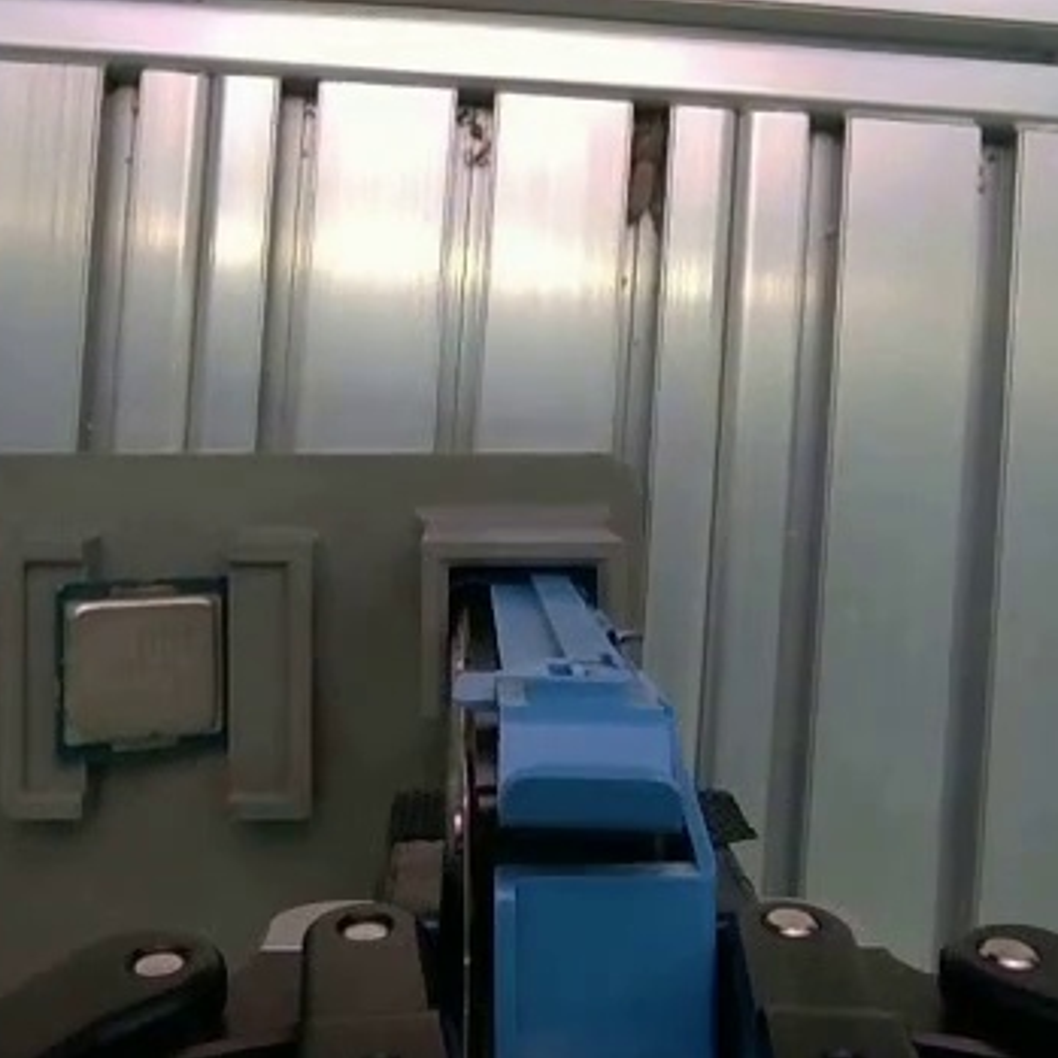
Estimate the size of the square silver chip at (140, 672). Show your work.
Physical size ≈ 3.3 cm
Opposite edges: (138, 589), (143, 747)
Size in pixels = √((143 − 138)² + (747 − 589)²) = 158 px
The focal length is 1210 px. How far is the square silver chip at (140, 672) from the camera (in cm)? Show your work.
Depth = focal length × physical size / size in pixels = 1210 × 3.3 / 158 = 25.3 cm
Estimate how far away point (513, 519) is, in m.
0.243
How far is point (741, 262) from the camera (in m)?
0.274
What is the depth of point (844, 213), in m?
0.274
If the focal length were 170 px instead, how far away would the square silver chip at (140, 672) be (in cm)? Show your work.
Depth = focal length × physical size / size in pixels = 170 × 3.3 / 158 = 3.6 cm
